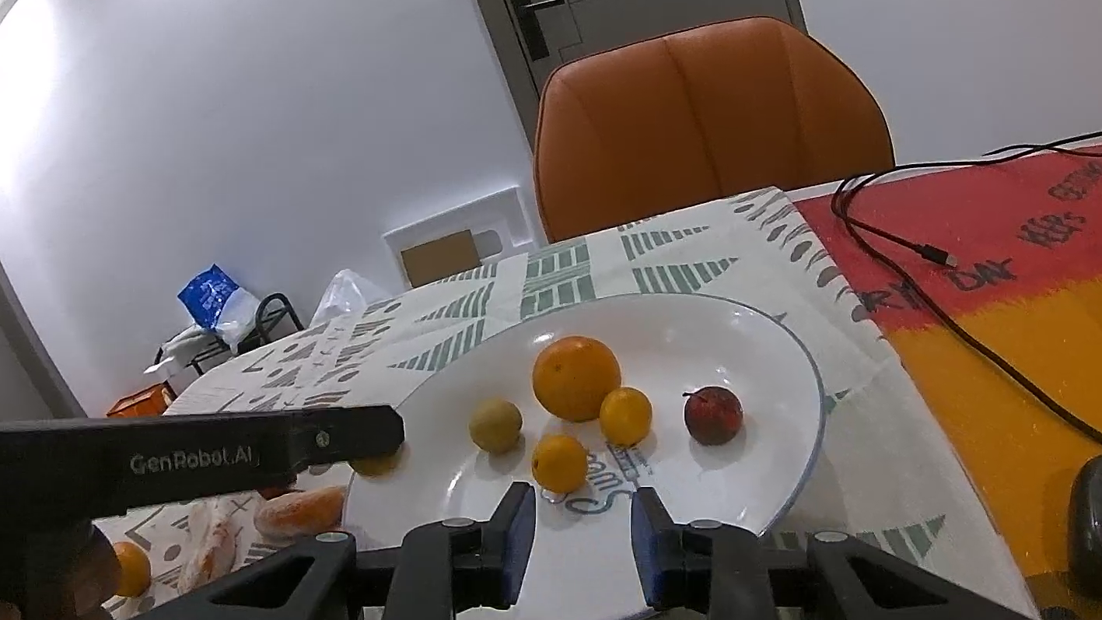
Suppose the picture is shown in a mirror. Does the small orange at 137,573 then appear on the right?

yes

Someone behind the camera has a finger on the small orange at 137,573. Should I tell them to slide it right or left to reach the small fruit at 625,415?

right

